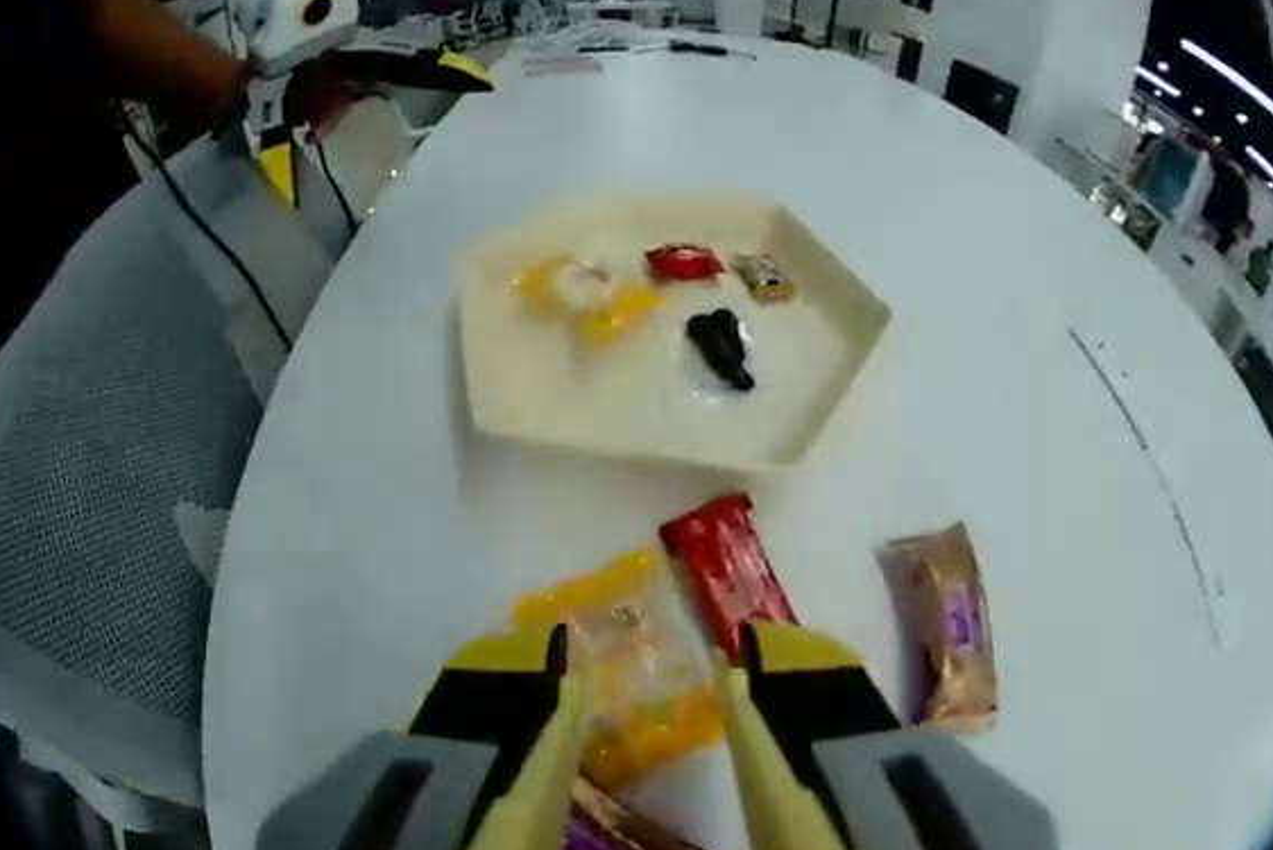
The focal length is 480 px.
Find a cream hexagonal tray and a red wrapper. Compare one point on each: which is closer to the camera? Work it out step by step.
Cream hexagonal tray: pixel (637, 395), depth ≈ 21.0 cm
Red wrapper: pixel (714, 540), depth ≈ 15.9 cm
Compare the depths: 15.9 < 21.0
Closer: red wrapper
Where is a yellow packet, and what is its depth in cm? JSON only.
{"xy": [653, 701], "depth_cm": 13.0}
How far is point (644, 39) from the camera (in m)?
0.94
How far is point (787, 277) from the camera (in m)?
0.26
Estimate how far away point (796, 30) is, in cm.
446.1
